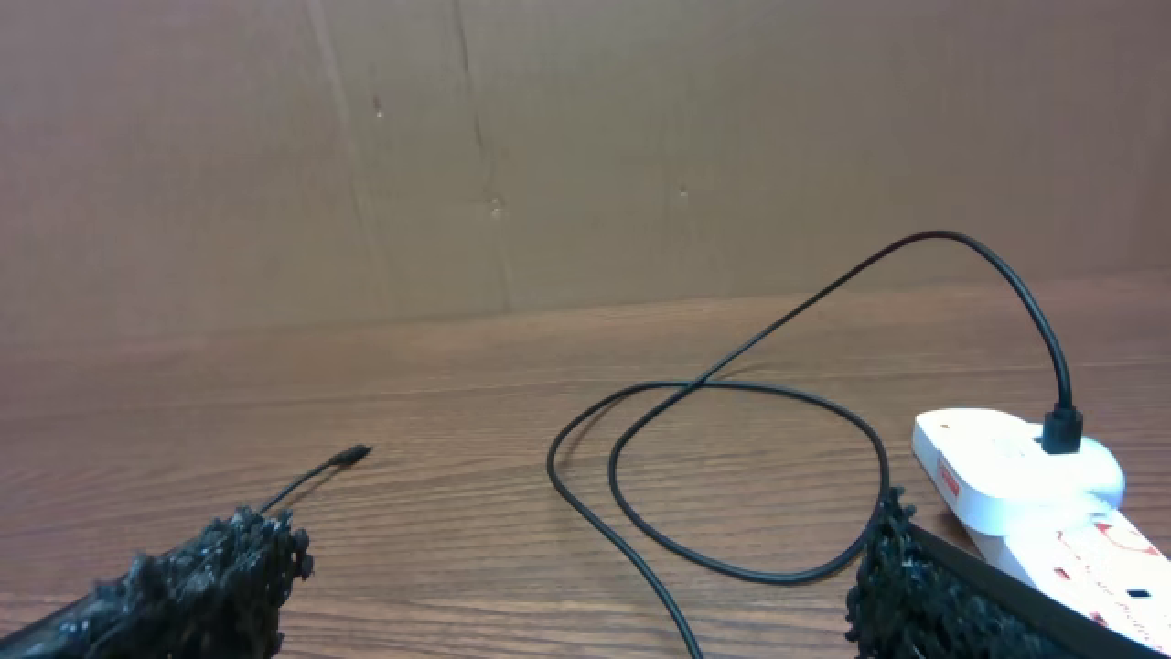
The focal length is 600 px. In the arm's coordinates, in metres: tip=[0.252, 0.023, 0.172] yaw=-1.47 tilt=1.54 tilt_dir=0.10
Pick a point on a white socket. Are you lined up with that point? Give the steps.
White socket: pixel (1007, 464)
Spot straight below the gripper: below the image
Gap right in the image ≈ 0.186 m
Gap up in the image ≈ 0.153 m
Image right, in the arm's axes = (cos(yaw), sin(yaw)) = (cos(-1.47), sin(-1.47)) = (0.101, -0.995)
Image up, in the arm's axes = (-sin(yaw), cos(yaw)) = (0.995, 0.101)
Move = gap right · image right + gap up · image up = 0.186 · (0.101, -0.995) + 0.153 · (0.995, 0.101) = (0.171, -0.170) m
Goal = tip + move = (0.252, 0.023) + (0.171, -0.170) = (0.423, -0.147) m
Length of the move = √(0.171² + (-0.170)²) = 0.241 m
Lined up (within 0.02 m)? 0.241 ≥ 0.02, so no
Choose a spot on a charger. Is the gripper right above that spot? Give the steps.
Charger: pixel (705, 383)
Spot straight below the gripper: below the image
Gap right in the image ≈ 0.076 m
Gap up in the image ≈ 0.341 m
Image right, in the arm's axes = (cos(yaw), sin(yaw)) = (cos(-1.47), sin(-1.47)) = (0.101, -0.995)
Image up, in the arm's axes = (-sin(yaw), cos(yaw)) = (0.995, 0.101)
Move = gap right · image right + gap up · image up = 0.076 · (0.101, -0.995) + 0.341 · (0.995, 0.101) = (0.347, -0.041) m
Goal = tip + move = (0.252, 0.023) + (0.347, -0.041) = (0.599, -0.018) m
Length of the move = √(0.347² + (-0.041)²) = 0.349 m
Lined up (within 0.02 m)? 0.349 ≥ 0.02, so no
